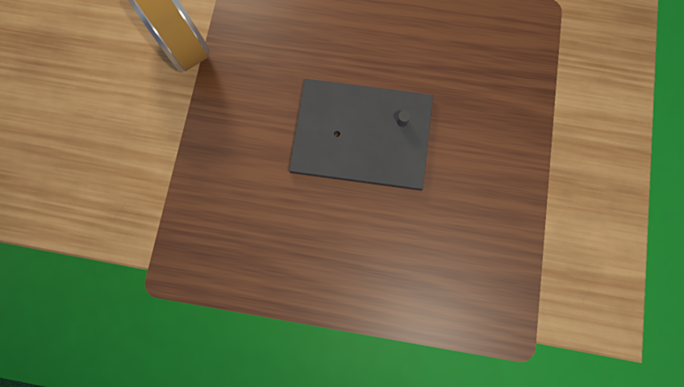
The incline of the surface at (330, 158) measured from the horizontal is 0°.
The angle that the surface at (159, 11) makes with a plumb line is 67°.
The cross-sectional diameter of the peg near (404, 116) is 0.011 metres.
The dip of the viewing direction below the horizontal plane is 78°.
